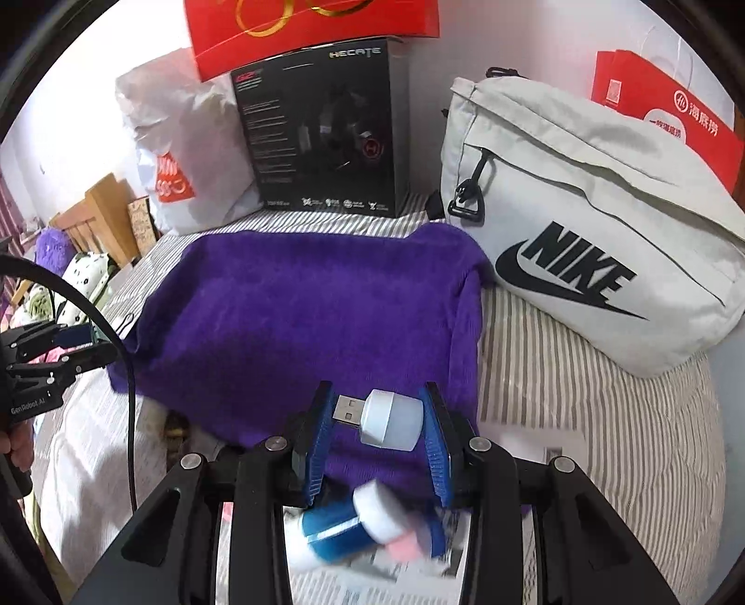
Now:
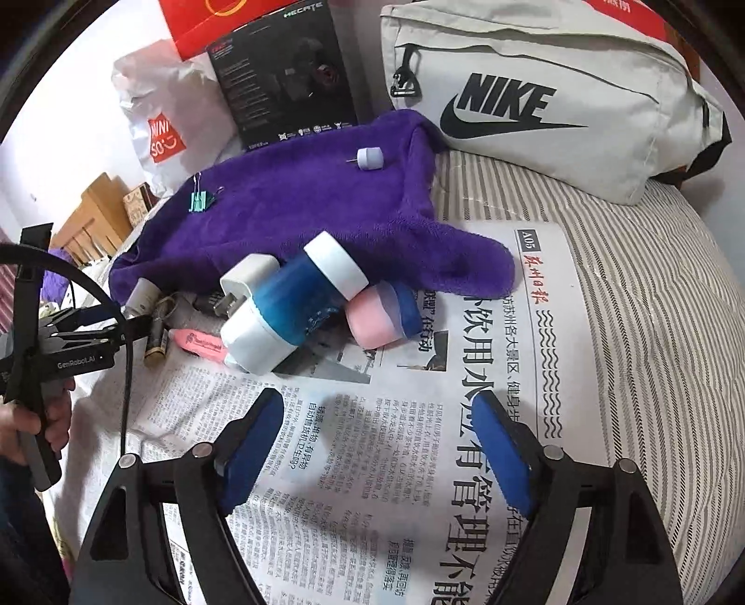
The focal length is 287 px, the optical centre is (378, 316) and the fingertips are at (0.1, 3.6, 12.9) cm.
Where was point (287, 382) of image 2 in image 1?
[326, 569]
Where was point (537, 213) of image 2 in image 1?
[569, 408]
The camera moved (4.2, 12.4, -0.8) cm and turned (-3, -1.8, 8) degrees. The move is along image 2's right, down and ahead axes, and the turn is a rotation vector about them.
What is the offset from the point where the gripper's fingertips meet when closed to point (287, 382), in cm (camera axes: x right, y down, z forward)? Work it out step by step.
Match in image 1: (326, 569)
Lens distortion: too large to triangulate
Estimated depth: about 14.4 cm
Right of the camera: about -4.9 cm
Down from the camera: about 3.5 cm
Offset = (right, down, depth) - fingertips = (-4.9, 3.5, 14.4) - (0.1, 3.6, 12.9) = (-5.0, -0.1, 1.5) cm
Would the fingertips close on that exact spot? maybe
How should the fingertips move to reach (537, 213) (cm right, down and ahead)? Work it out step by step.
Match in image 1: (569, 408)
Lens distortion: too large to triangulate
Estimated depth: about 19.1 cm
Right of the camera: about 12.5 cm
Down from the camera: about -8.1 cm
Offset = (right, down, depth) - fingertips = (12.5, -8.1, 19.1) - (0.1, 3.6, 12.9) = (12.4, -11.7, 6.2) cm
Would the fingertips close on that exact spot? no
